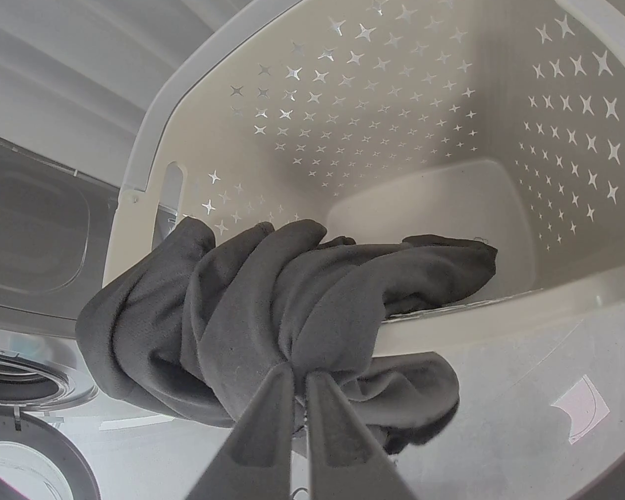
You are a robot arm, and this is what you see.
- Which is nearer to the camera, would you say: the surface at (107, 353) or the surface at (514, 353)?
- The surface at (107, 353)
- Which is nearer to the camera, would you say: the surface at (367, 180) or the surface at (380, 105)?
- The surface at (380, 105)
- Which is nearer to the camera, would you say: the surface at (385, 6) or the surface at (122, 368)?
- The surface at (122, 368)
- Along the viewing direction, how far away is the surface at (125, 97)?
- Roughly 40.3 centimetres
- How far is the surface at (514, 353) located from the surface at (125, 97)?
- Roughly 81.6 centimetres
